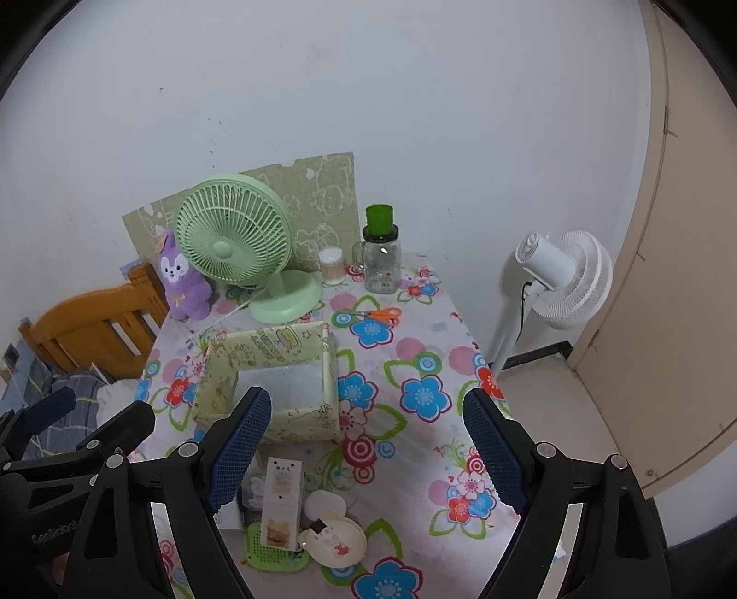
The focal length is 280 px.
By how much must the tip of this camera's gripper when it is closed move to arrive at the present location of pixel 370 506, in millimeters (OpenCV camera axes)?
(4, 214, 182)

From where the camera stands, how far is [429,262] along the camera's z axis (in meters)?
0.763

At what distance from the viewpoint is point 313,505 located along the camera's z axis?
0.985 feet

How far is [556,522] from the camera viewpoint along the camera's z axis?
42 mm

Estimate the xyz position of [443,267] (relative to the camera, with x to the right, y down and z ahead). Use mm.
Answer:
(219, -138, 782)

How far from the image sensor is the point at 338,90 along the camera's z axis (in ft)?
1.427

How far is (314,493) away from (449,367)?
0.968ft

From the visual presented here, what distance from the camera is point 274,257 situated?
0.444m

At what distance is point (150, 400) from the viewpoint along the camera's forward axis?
0.440 m

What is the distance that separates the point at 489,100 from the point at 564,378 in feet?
4.317

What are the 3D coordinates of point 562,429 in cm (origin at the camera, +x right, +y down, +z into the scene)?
(90.2, 52.5, 99.9)

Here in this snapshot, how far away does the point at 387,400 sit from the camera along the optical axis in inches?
16.95

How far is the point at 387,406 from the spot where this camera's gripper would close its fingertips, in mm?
312

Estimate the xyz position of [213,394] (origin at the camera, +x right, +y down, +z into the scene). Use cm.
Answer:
(-23.4, 12.0, 37.7)

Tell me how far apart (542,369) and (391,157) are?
126.7 centimetres

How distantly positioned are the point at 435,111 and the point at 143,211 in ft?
2.364

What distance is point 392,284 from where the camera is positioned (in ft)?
1.961

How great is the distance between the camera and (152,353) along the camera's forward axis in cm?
53.6

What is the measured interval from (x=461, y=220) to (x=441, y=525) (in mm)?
679

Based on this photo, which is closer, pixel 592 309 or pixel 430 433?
pixel 430 433

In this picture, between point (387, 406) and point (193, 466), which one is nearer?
point (193, 466)

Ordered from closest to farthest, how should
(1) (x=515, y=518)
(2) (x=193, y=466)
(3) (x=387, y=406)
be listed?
(2) (x=193, y=466)
(1) (x=515, y=518)
(3) (x=387, y=406)

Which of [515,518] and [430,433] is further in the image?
[430,433]

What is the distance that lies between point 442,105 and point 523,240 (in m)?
0.405

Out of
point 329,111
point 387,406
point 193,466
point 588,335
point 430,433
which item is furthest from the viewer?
point 588,335

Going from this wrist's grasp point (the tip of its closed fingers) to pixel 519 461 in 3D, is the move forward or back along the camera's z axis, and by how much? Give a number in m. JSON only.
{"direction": "back", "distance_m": 0.063}

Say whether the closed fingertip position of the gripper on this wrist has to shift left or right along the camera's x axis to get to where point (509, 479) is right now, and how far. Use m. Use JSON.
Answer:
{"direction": "right", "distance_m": 0.043}
